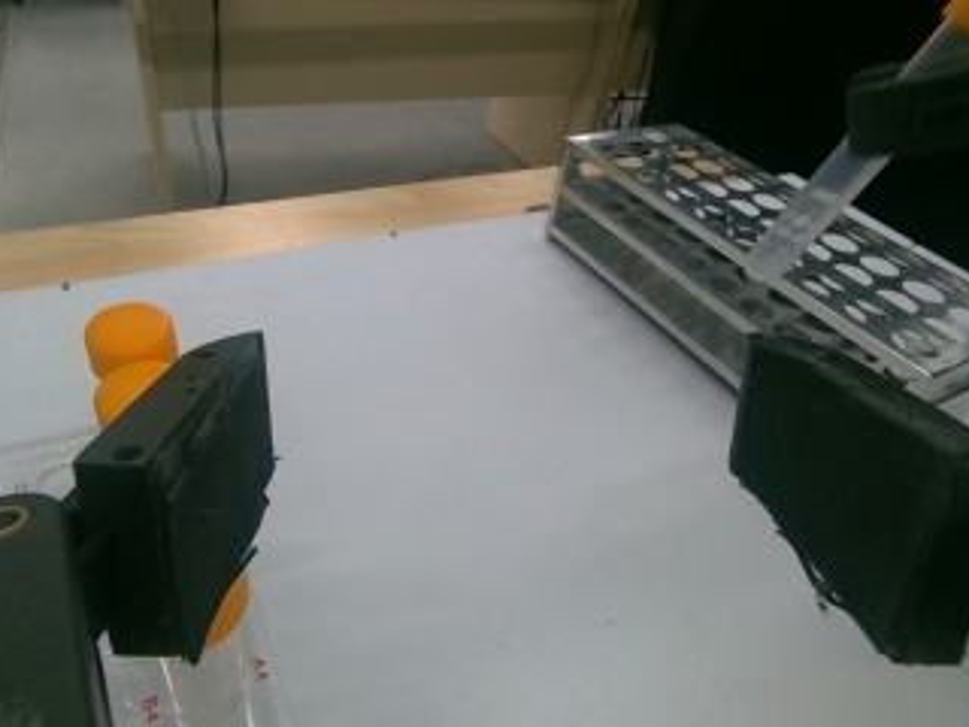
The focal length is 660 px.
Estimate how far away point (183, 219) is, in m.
0.467
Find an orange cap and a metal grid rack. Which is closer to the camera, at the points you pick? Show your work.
Orange cap: at (131, 334), depth ≈ 15.9 cm
Metal grid rack: at (664, 207), depth ≈ 36.2 cm
Compare the depths: 15.9 < 36.2
Closer to the camera: orange cap
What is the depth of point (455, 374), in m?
0.343
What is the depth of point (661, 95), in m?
1.404
